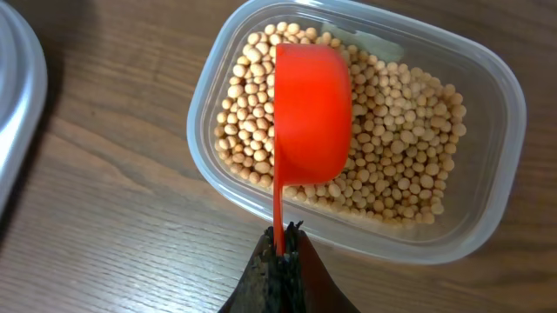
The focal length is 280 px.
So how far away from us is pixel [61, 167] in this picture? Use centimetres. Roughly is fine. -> 22 cm.
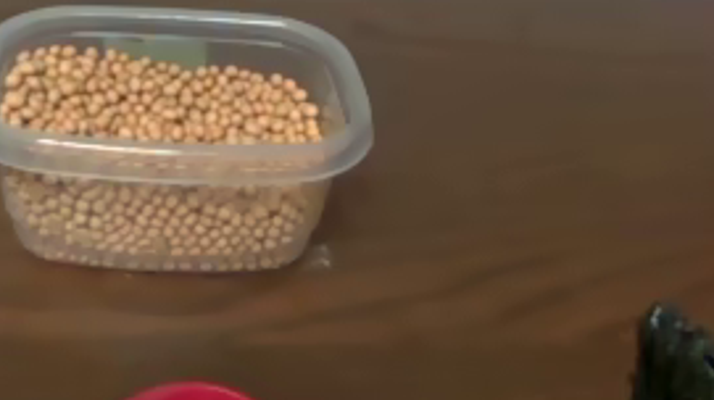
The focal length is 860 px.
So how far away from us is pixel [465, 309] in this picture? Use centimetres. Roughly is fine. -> 36 cm.
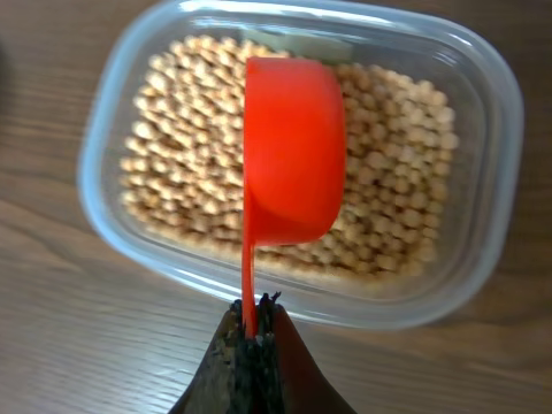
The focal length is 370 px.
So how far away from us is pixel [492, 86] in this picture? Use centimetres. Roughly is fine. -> 13 cm.
